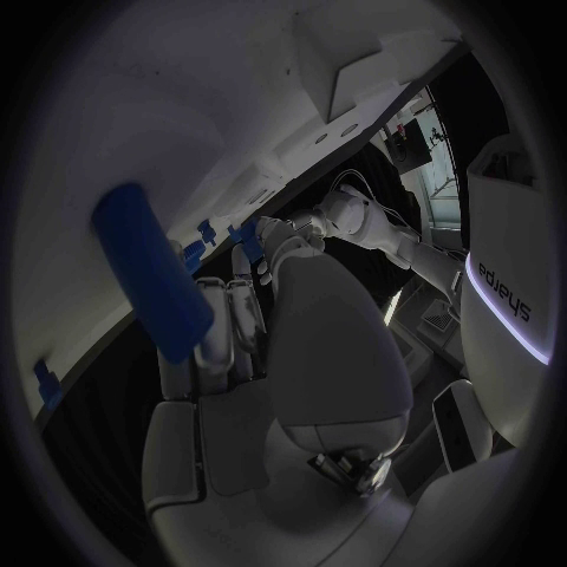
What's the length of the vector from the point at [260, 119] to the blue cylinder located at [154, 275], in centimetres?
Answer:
Estimated: 7.9 centimetres.
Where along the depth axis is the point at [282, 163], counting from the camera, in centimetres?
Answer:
Depth: 12.6 centimetres.
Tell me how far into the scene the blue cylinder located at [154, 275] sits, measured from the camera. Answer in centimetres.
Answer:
I'd say 3.4 centimetres.
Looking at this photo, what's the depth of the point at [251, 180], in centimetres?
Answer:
Looks like 11.7 centimetres.
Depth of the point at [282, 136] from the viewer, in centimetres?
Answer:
The point at [282, 136] sits about 9.9 centimetres away.
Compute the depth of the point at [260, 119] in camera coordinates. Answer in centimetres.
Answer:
6.7 centimetres or so.
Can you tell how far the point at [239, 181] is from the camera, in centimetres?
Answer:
Maybe 11.8 centimetres.
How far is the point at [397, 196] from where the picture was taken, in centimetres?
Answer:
Somewhere near 105.4 centimetres.
